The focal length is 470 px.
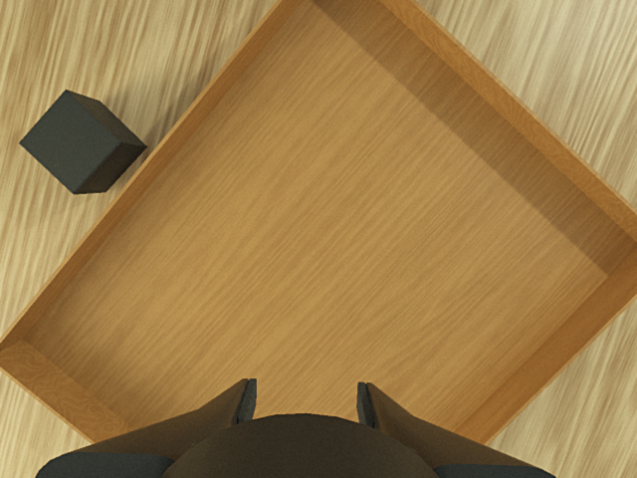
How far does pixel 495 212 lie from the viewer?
29.6 centimetres

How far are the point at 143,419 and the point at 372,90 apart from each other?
26.4 cm

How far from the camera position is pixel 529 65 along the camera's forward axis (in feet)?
0.943

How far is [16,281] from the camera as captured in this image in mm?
311

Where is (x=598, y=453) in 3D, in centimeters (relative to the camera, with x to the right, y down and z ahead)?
(19.0, 14.5, 31.9)

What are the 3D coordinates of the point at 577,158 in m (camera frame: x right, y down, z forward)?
(0.143, -0.044, 0.260)

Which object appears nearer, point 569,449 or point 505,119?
point 505,119

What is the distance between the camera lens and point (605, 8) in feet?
0.926

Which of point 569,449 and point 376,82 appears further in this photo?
point 569,449

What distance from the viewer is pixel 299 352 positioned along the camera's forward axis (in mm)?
311

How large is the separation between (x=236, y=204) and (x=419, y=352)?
0.501ft

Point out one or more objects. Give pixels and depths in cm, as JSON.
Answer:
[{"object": "cube", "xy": [83, 143], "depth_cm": 25.9}, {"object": "tray", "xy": [335, 242], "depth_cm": 30.1}]

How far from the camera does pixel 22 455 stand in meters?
0.327

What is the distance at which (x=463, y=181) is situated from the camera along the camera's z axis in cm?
29.4

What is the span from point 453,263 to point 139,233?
20.2 cm

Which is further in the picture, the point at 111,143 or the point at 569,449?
the point at 569,449

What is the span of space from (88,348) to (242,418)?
0.233 meters

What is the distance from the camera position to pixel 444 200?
0.971ft
